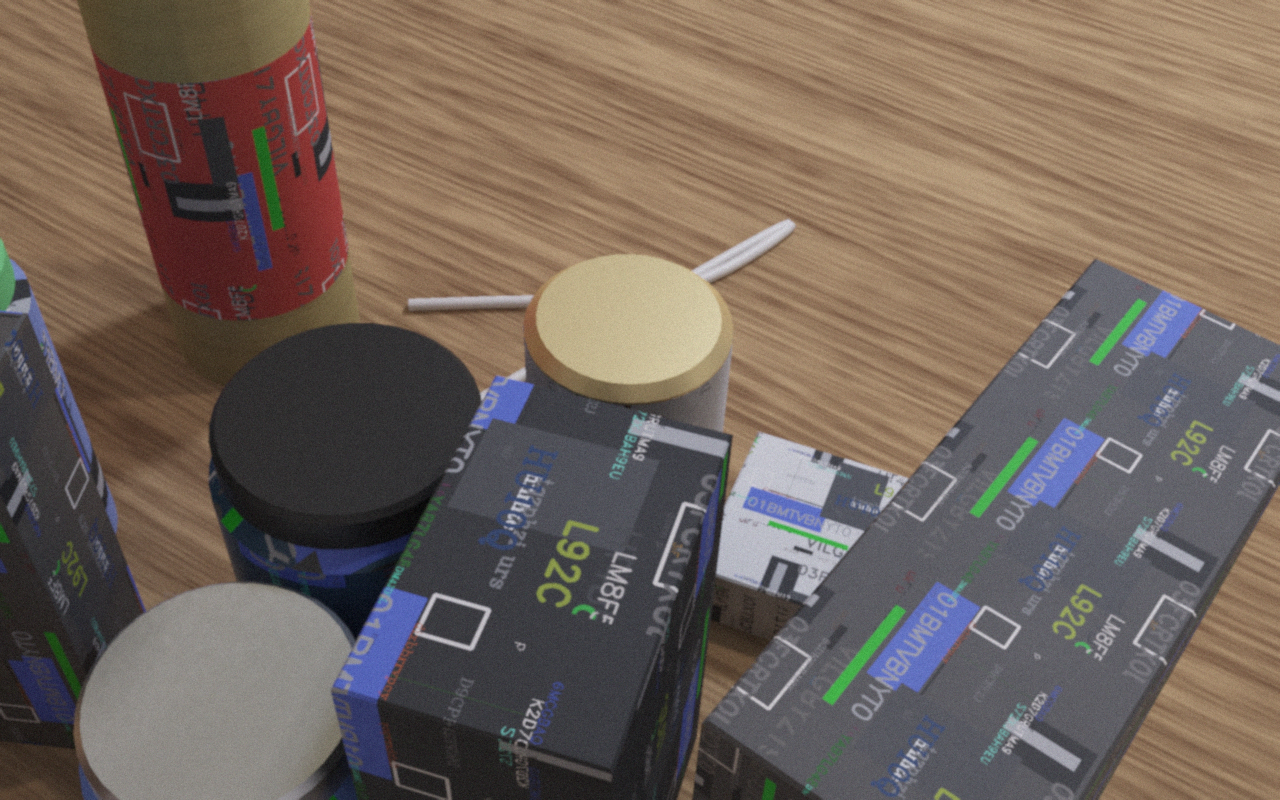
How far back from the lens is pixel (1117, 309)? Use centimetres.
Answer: 31.2cm
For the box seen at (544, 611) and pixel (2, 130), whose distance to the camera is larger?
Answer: pixel (2, 130)
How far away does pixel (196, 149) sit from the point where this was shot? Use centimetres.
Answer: 49.3cm
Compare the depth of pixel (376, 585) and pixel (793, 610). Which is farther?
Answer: pixel (793, 610)
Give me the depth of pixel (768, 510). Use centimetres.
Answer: 51.4cm
